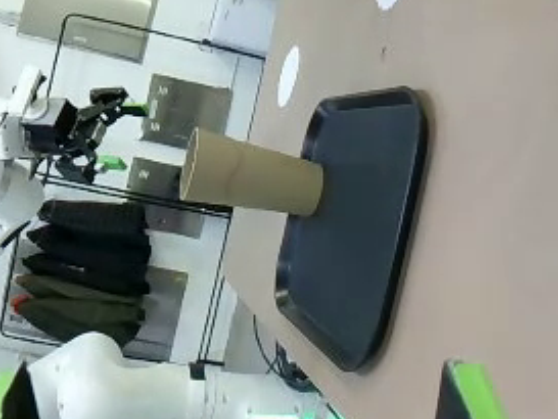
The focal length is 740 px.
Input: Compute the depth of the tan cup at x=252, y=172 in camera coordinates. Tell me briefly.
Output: The camera is 83.7 centimetres from the tan cup at x=252, y=172.
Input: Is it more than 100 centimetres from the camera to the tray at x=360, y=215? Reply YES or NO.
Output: NO
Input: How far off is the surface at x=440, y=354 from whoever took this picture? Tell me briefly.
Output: About 53.3 centimetres from the camera.
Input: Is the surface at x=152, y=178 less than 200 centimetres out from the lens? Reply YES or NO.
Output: NO
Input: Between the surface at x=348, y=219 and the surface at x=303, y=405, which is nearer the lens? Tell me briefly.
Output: The surface at x=348, y=219 is closest.
